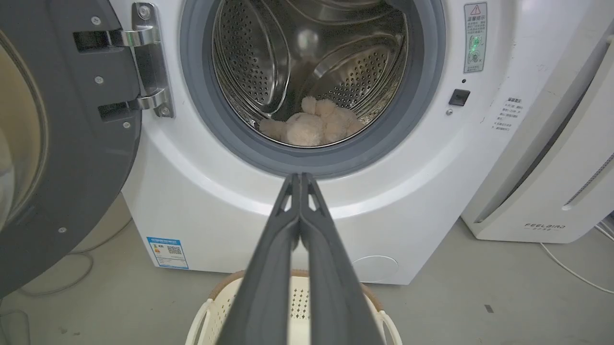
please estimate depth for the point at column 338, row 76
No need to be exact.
26 in

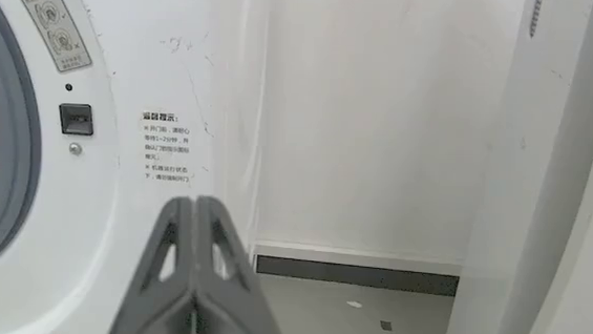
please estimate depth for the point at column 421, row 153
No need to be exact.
34 in

